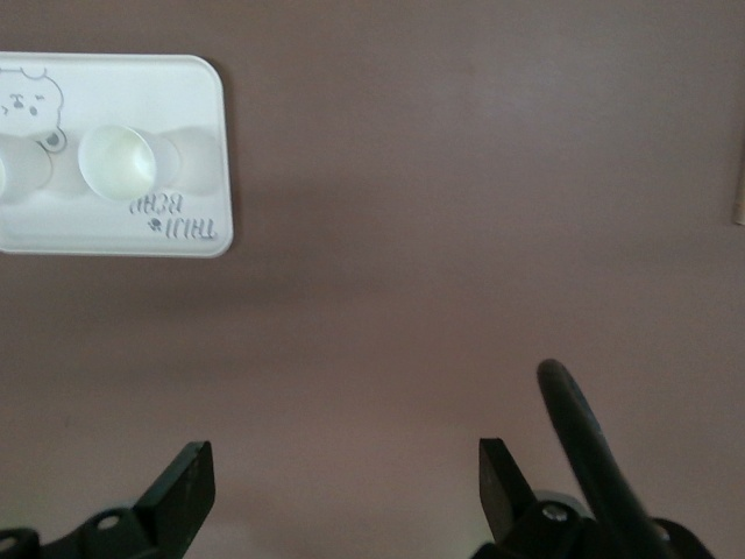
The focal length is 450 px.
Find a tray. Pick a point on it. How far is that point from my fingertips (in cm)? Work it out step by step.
Where the fingertips would meet: at (345, 445), depth ≈ 16.4 cm
Tray: at (70, 233), depth ≈ 54.2 cm
Ahead = object depth − fingertip depth = 54.2 − 16.4 = 37.8 cm
Right of the fingertips ≈ -35.9 cm
Down from the fingertips ≈ -11.8 cm
Straight-line distance = √(ahead² + right² + down²) = √(37.8² + (-35.9)² + (-11.8)²) = 53.4 cm
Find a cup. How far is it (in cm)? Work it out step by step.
Pixel: (118, 160)
Edges: (124, 201), (132, 128)
Size in pixels = √((132 − 124)² + (201 − 128)²) = 73 px
Physical size ≈ 7.8 cm
Depth = focal length × physical size / size in pixels = 450 × 7.8 / 73 = 48.1 cm
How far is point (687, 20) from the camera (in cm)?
45.4
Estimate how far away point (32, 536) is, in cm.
9.9
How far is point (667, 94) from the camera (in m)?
0.475
